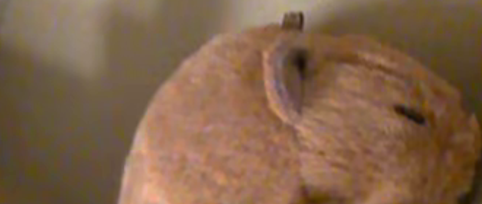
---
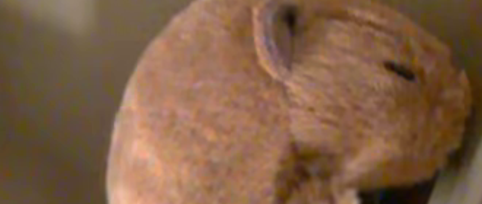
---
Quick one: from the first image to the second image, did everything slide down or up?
up
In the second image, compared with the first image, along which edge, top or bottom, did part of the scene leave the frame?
top
